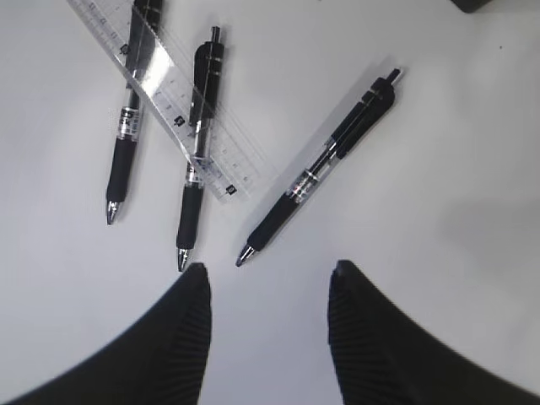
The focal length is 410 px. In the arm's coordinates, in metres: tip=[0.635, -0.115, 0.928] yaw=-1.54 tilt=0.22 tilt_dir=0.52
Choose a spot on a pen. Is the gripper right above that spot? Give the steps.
Pen: at (380, 99)
Spot straight below the gripper: (285, 176)
Gap right in the picture: about 0.051 m
Gap up in the picture: about 0.046 m
Picture right, in the arm's axes = (cos(yaw), sin(yaw)) = (cos(-1.54), sin(-1.54)) = (0.031, -1.000)
Picture up, in the arm's axes = (-sin(yaw), cos(yaw)) = (1.000, 0.031)
Move = gap right * picture right + gap up * picture up = 0.051 * (0.031, -1.000) + 0.046 * (1.000, 0.031) = (0.048, -0.050) m
New position = tip + move = (0.635, -0.115) + (0.048, -0.050) = (0.683, -0.165) m
Distance to move = sqrt(0.048^2 + (-0.050)^2) = 0.069 m
Lined up (within 0.02 m)? 0.069 >= 0.02, so no
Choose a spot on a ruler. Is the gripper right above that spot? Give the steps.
Ruler: at (234, 169)
Spot straight below the gripper: (285, 176)
Gap right in the picture: about -0.030 m
Gap up in the picture: about 0.006 m
Picture right, in the arm's axes = (cos(yaw), sin(yaw)) = (cos(-1.54), sin(-1.54)) = (0.031, -1.000)
Picture up, in the arm's axes = (-sin(yaw), cos(yaw)) = (1.000, 0.031)
Move = gap right * picture right + gap up * picture up = -0.030 * (0.031, -1.000) + 0.006 * (1.000, 0.031) = (0.005, 0.030) m
New position = tip + move = (0.635, -0.115) + (0.005, 0.030) = (0.640, -0.085) m
Distance to move = sqrt(0.005^2 + 0.030^2) = 0.030 m
Lined up (within 0.02 m)? 0.030 >= 0.02, so no
